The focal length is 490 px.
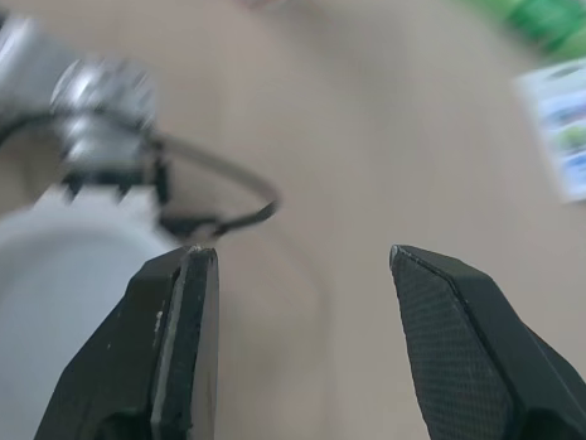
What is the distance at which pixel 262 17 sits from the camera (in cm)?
42.8

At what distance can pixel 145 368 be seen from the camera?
6.1 cm

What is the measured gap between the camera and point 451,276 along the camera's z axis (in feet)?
0.261

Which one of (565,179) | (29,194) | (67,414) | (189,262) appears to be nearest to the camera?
(67,414)

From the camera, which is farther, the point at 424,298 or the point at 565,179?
the point at 565,179

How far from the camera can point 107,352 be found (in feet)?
0.207

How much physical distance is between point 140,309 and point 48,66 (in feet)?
0.765

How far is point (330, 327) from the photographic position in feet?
1.052

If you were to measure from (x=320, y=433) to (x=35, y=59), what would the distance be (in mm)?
259

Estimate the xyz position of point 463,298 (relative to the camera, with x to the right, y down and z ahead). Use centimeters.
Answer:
(2.5, 1.1, 7.5)

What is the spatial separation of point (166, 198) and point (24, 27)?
4.63 inches

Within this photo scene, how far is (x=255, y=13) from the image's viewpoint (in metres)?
0.427

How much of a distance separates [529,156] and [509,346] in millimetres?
432

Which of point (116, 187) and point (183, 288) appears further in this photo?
point (116, 187)

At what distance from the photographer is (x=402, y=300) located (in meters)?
0.102

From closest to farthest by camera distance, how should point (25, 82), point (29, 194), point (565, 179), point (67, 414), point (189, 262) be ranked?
point (67, 414) → point (189, 262) → point (25, 82) → point (29, 194) → point (565, 179)

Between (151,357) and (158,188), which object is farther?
(158,188)

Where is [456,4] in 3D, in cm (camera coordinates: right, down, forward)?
(17.1, -22.6, 52.6)

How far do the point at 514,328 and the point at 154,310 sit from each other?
0.050m

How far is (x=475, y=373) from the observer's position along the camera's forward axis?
0.069 metres

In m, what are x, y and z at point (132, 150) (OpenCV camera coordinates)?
(-0.084, -0.036, 0.255)

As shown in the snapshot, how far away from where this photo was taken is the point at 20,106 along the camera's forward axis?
0.796 feet
